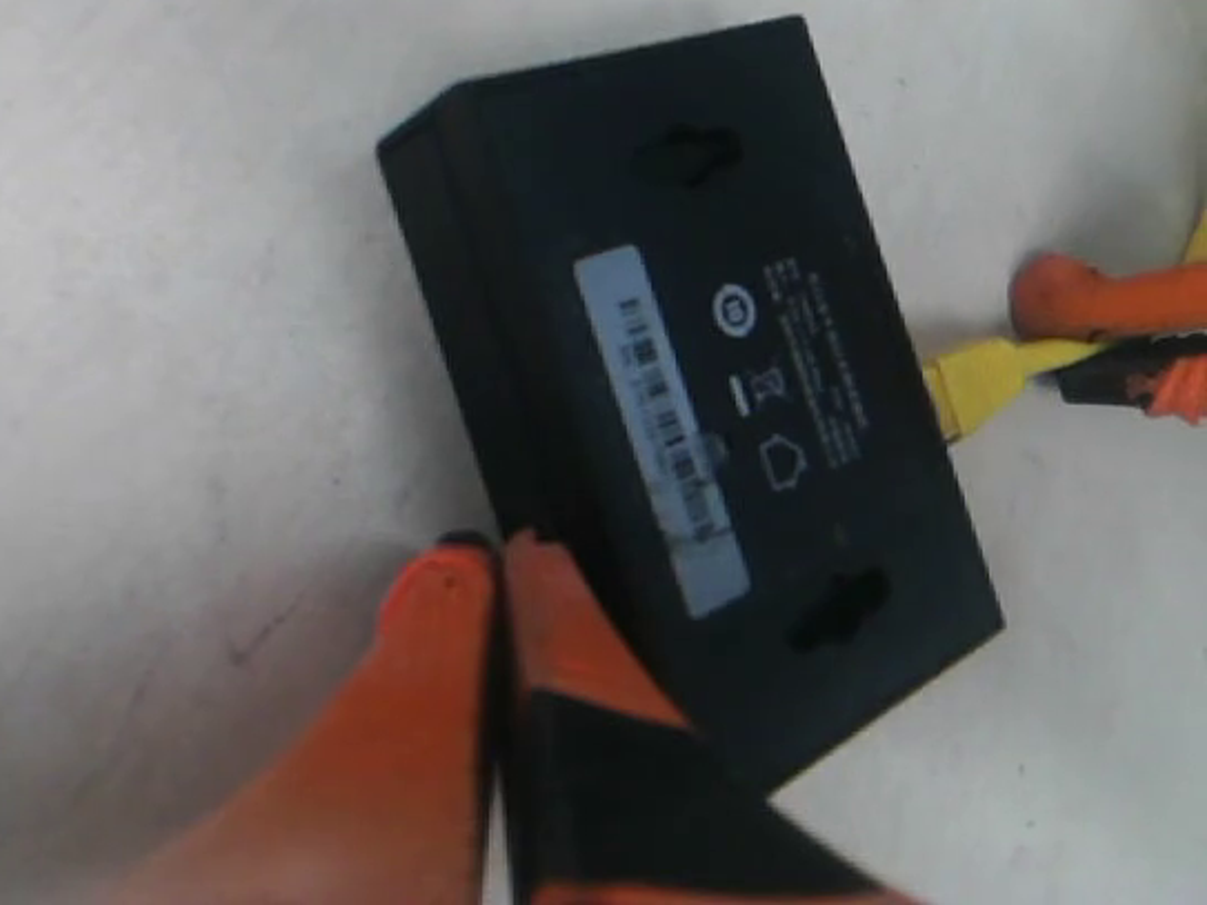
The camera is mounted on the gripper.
From one end to the other, the label at 690,510 is roughly 38 millimetres.
The camera sees the label at 690,510 at a depth of 111 millimetres.
